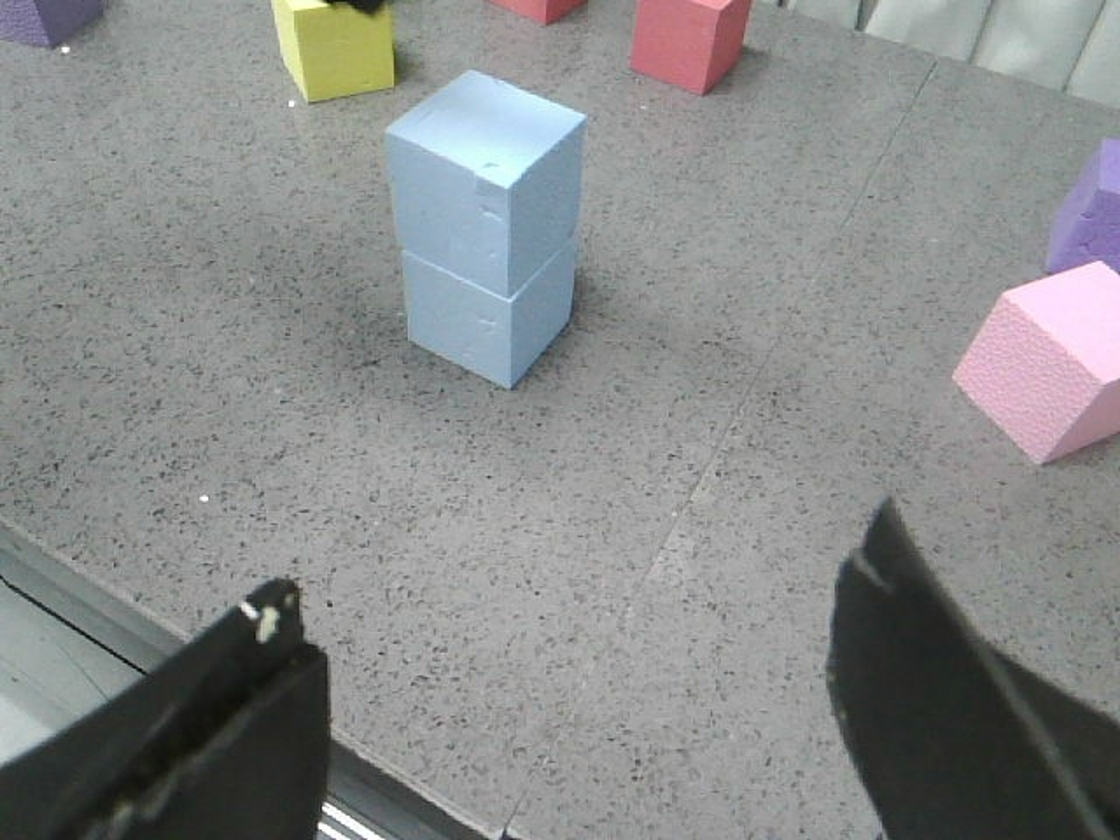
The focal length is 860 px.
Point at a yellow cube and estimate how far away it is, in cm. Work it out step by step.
Location: (336, 48)
Endpoints: (283, 51), (393, 45)
Apparent span = sqrt((393 - 283)^2 + (51 - 45)^2) = 110 px
Physical span: about 7.1 cm
Distance from the camera = focal length * physical span / apparent span = 860 * 7.1 / 110 = 55.5 cm
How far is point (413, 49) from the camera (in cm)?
61.5
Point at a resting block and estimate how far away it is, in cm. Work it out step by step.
Location: (1040, 368)
Endpoints: (1036, 282), (1036, 461)
Apparent span = 461 - 282 = 179 px
Physical span: about 8.3 cm
Distance from the camera = focal length * physical span / apparent span = 860 * 8.3 / 179 = 39.9 cm
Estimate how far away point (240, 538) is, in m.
0.356
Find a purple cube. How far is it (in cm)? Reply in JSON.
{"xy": [37, 30], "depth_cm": 57.6}
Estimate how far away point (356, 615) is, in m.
0.337
